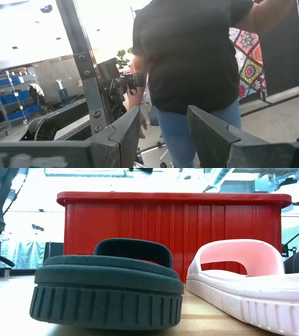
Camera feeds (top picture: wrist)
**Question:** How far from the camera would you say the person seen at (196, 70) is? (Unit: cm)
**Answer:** Roughly 61.0 cm from the viewpoint.

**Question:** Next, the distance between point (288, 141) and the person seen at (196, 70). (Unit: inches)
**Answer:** I'd say 61.8 in.

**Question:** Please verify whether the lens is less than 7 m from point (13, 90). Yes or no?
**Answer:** Yes

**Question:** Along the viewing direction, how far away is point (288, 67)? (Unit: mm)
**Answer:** About 2382 mm.

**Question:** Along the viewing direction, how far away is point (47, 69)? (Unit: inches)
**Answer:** Estimated at 189.9 in.

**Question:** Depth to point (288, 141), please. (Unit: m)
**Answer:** 1.468 m from the camera.

